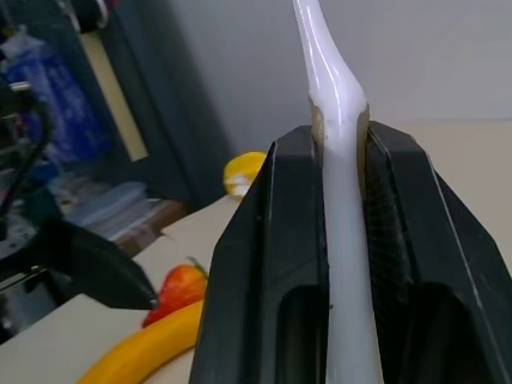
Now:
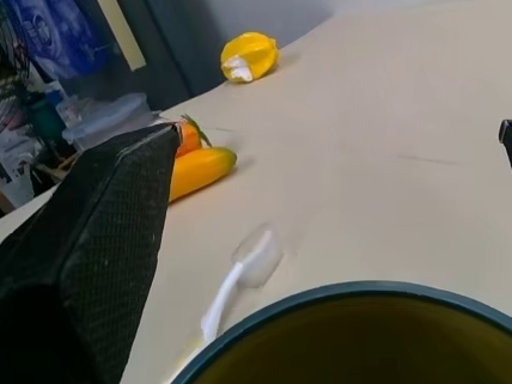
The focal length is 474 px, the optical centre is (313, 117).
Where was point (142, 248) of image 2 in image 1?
on the gripper
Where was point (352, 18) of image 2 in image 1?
hidden
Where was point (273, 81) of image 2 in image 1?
hidden
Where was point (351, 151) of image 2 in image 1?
hidden
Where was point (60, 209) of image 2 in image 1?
on the gripper
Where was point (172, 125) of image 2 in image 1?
on the gripper
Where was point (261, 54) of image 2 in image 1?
hidden
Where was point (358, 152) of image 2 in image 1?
hidden
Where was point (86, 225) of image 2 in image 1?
on the gripper
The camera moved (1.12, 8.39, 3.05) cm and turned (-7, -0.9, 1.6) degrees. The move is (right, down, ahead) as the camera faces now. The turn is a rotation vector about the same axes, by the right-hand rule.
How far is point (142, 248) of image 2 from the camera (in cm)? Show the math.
In image 1: it moves with the camera, so can't triangulate
Depth ≈ 7.9 cm
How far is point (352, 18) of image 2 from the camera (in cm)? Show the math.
In image 1: hidden, so can't triangulate
Depth ≈ 84.2 cm
